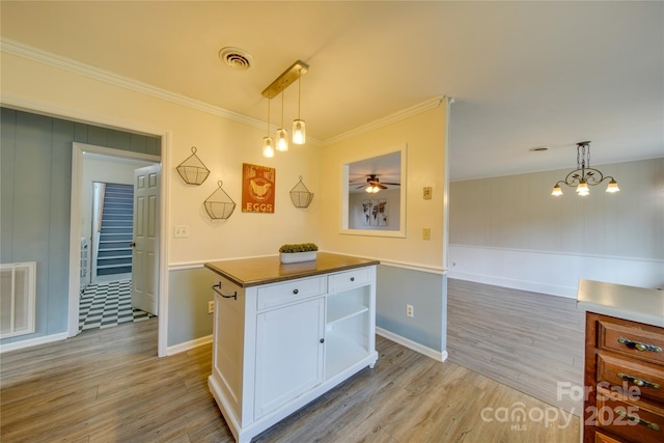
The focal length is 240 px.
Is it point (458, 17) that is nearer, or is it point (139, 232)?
point (458, 17)

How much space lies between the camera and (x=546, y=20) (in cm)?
135

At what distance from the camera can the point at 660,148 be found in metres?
3.37

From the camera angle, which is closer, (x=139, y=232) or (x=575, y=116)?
(x=575, y=116)

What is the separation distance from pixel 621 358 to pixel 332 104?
2546mm

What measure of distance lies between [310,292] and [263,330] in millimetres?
370

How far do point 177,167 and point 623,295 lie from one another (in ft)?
10.5

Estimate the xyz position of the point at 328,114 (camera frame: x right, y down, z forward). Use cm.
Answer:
(-4, -117, 264)

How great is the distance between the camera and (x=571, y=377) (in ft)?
6.63

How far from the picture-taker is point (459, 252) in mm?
5727

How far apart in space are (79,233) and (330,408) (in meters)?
3.07

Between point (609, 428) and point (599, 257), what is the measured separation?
4639 millimetres

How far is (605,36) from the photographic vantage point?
56.8 inches

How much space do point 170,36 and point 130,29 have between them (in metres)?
0.22

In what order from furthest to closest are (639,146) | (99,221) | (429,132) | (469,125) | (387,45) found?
(99,221) > (639,146) > (469,125) > (429,132) > (387,45)

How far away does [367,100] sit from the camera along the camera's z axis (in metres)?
2.32

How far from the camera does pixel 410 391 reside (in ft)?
6.04

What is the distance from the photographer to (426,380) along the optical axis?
6.51ft

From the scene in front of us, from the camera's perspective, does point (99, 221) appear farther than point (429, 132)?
Yes

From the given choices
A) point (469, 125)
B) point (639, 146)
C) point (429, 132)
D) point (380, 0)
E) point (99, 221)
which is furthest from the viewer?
point (99, 221)

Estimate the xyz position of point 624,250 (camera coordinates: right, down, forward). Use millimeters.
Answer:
(4819, 479, 3963)

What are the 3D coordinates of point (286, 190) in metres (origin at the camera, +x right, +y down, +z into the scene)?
(-0.59, -0.41, 3.15)

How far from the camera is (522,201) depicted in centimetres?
486
